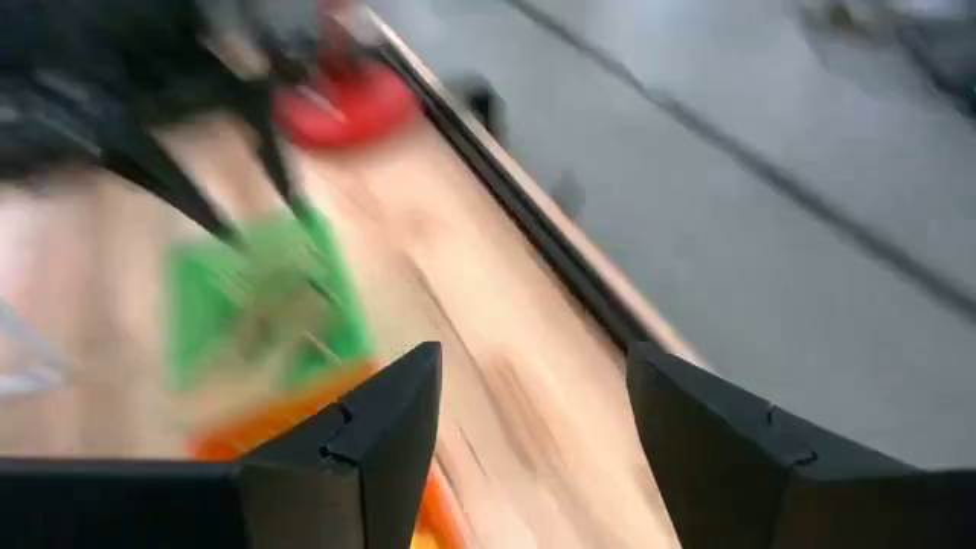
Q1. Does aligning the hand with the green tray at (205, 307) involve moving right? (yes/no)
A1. No

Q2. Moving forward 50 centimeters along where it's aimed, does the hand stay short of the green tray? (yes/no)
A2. No

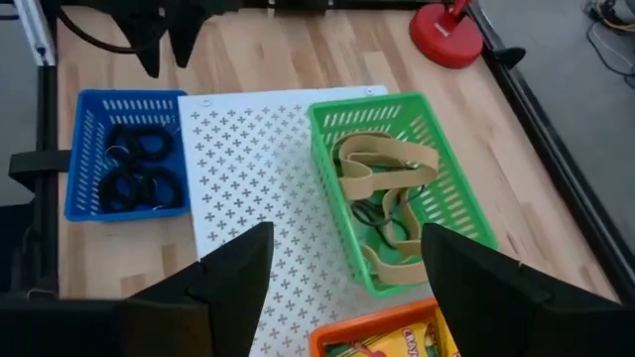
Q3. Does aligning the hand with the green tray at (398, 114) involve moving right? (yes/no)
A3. Yes

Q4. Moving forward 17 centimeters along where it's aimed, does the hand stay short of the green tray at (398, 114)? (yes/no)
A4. Yes

